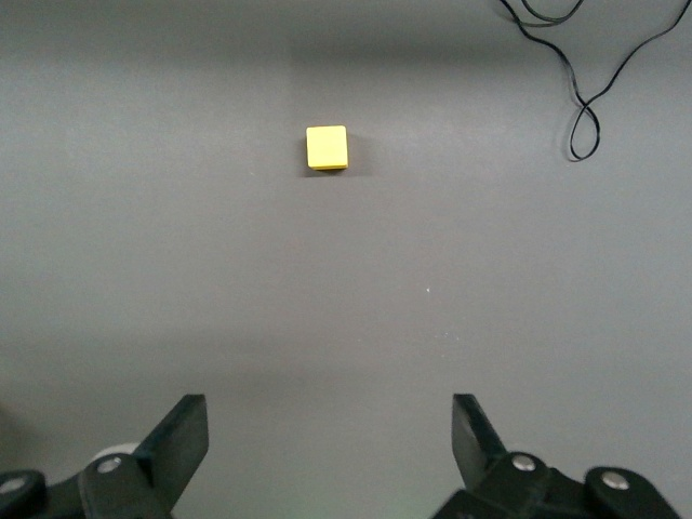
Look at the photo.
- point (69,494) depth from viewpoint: 4.0 in
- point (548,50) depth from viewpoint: 22.2 in
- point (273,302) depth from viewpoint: 24.3 in
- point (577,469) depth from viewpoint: 25.3 in
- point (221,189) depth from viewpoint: 23.5 in
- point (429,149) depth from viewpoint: 23.0 in
